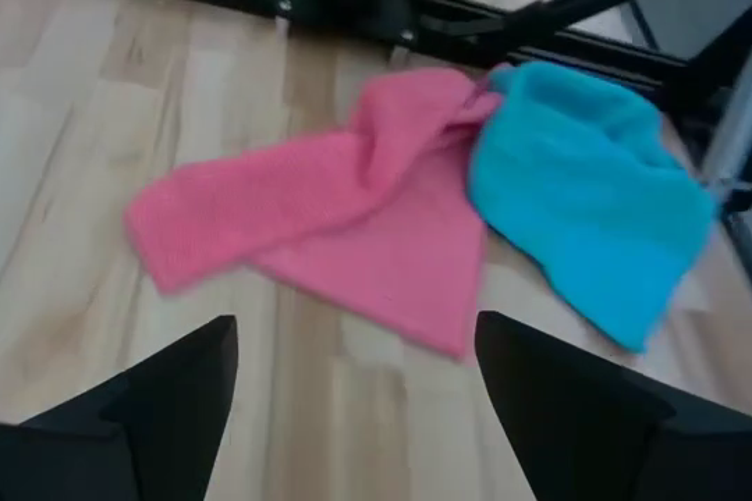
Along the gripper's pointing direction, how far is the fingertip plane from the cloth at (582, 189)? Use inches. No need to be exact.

roughly 9 inches

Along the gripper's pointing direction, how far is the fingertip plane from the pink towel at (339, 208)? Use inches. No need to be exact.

roughly 8 inches

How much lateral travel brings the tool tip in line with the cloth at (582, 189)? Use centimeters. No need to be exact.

19 centimeters to the right

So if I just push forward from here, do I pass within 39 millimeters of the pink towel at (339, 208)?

yes

